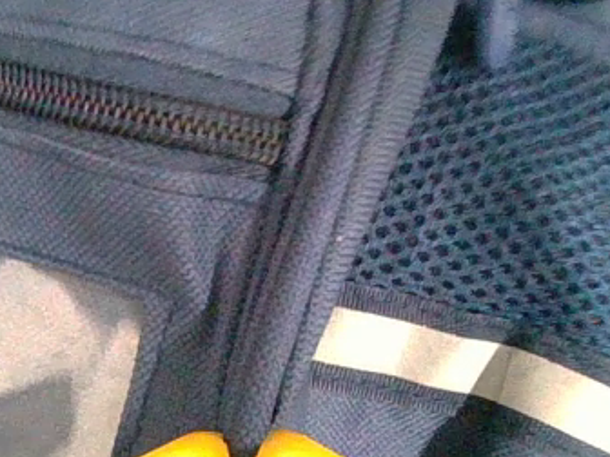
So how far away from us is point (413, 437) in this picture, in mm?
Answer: 132 millimeters.
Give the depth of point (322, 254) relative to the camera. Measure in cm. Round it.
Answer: 10 centimeters.
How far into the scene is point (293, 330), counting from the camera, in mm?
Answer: 96 millimeters.
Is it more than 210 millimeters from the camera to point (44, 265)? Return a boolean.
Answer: False
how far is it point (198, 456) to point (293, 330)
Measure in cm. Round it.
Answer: 2 centimeters.
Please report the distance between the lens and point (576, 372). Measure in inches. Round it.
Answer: 5 inches.
